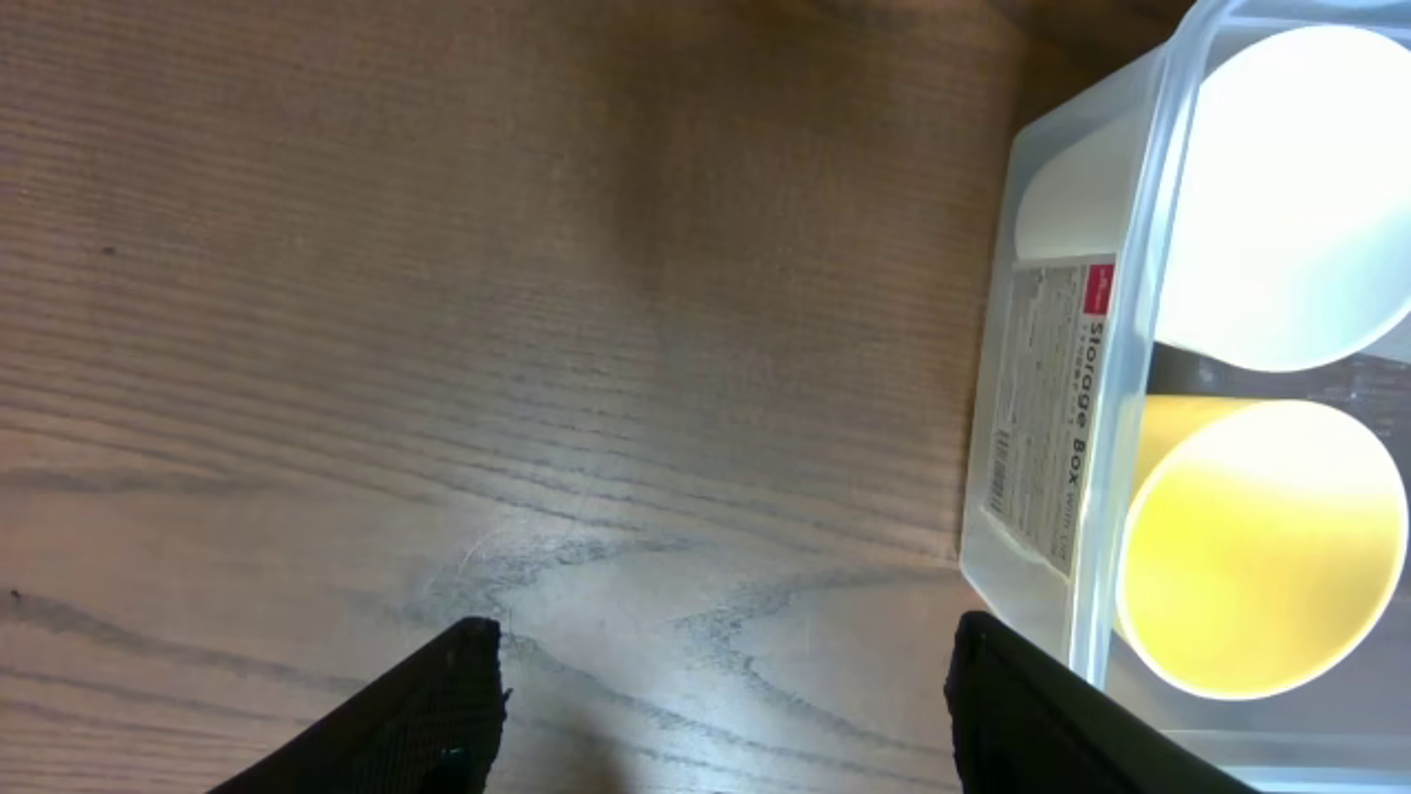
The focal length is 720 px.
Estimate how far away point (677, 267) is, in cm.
24.3
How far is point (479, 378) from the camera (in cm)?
24.3
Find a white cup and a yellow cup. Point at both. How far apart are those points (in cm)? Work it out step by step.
White cup: pixel (1286, 290), depth ≈ 17.9 cm
Yellow cup: pixel (1266, 517), depth ≈ 20.4 cm
Offset across the image ≈ 6.3 cm
Depth offset = 20.4 - 17.9 = 2.5 cm
Distance = √(offset across the image² + depth offset²) = √(6.3² + 2.5²) = 6.8 cm
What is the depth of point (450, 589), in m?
0.254
